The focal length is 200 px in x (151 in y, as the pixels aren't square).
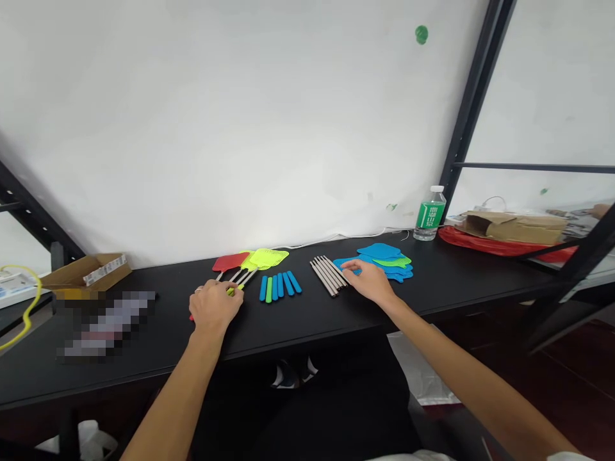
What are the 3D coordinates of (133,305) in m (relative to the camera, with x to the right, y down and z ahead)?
(-0.383, 0.218, 0.444)

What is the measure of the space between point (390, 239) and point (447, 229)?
178 mm

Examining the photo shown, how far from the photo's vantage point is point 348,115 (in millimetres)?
529

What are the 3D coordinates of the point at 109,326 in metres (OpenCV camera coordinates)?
(-0.405, 0.259, 0.410)

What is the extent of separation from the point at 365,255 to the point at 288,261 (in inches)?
8.78

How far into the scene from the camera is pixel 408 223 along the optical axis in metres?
0.79

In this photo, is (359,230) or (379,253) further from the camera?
(359,230)

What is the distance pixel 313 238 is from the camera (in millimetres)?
694

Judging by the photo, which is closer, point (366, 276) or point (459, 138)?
point (366, 276)

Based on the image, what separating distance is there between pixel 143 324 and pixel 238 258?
0.28 m

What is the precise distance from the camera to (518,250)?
0.53 m

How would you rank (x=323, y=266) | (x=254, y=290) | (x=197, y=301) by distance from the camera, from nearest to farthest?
(x=197, y=301)
(x=254, y=290)
(x=323, y=266)

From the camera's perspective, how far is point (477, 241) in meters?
0.57

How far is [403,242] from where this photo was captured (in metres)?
0.70

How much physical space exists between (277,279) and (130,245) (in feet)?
1.55

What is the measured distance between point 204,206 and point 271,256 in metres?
0.28

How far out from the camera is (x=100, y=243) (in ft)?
1.91

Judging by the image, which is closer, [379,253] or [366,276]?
[366,276]

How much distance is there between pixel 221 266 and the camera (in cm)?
58.1

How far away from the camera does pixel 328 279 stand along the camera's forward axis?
492 millimetres

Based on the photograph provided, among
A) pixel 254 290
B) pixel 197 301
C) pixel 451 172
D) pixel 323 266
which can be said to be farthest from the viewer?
pixel 451 172

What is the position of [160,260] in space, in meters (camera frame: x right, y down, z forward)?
(-0.459, 0.123, 0.630)

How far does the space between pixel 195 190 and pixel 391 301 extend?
0.60 meters
